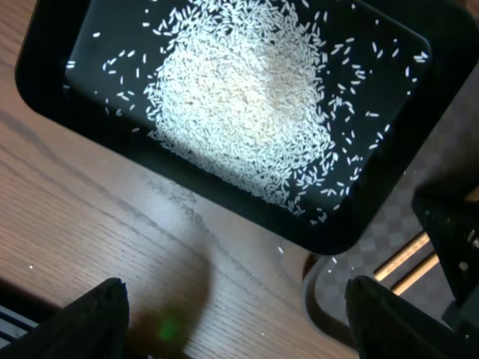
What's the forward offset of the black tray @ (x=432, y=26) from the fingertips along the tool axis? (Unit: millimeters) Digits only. 178
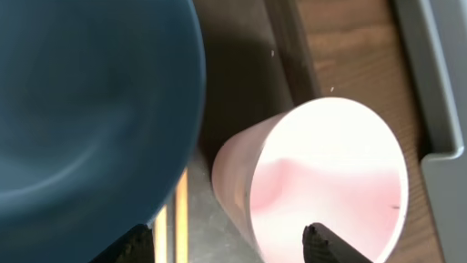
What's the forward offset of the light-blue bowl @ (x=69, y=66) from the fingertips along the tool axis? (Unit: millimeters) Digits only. 91
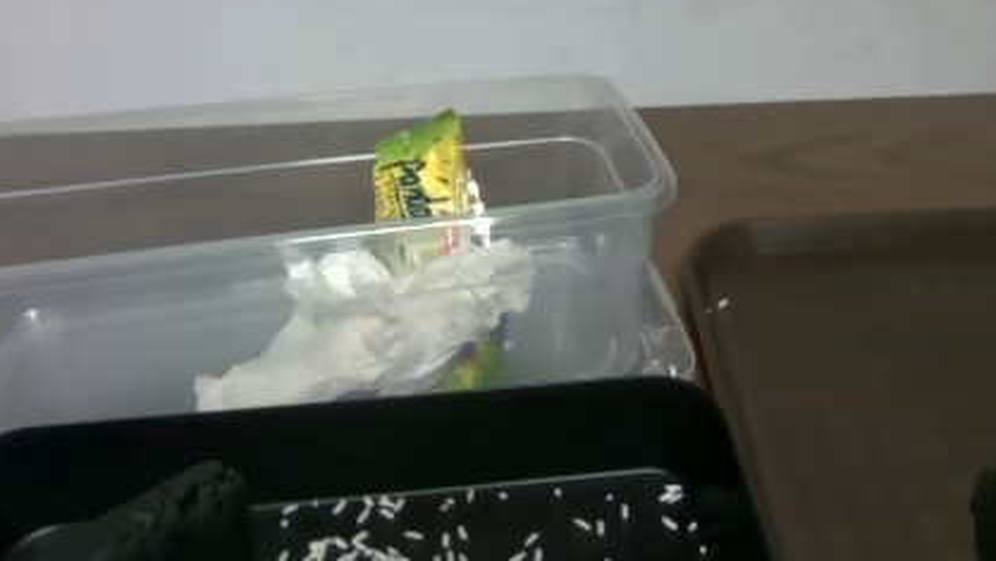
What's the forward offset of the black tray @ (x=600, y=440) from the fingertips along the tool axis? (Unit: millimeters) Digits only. 162
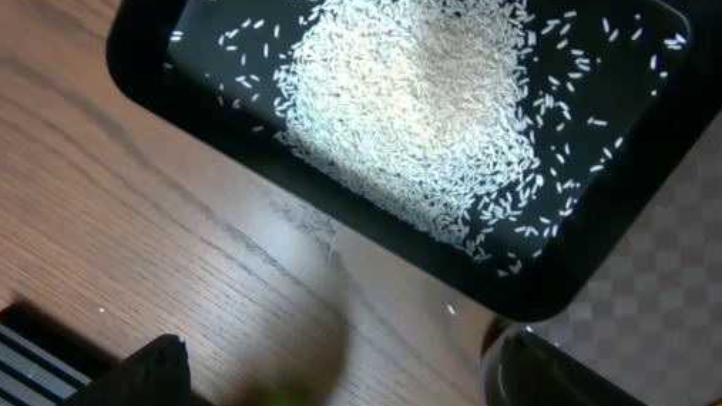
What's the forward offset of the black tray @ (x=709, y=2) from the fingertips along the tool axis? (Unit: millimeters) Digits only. 164
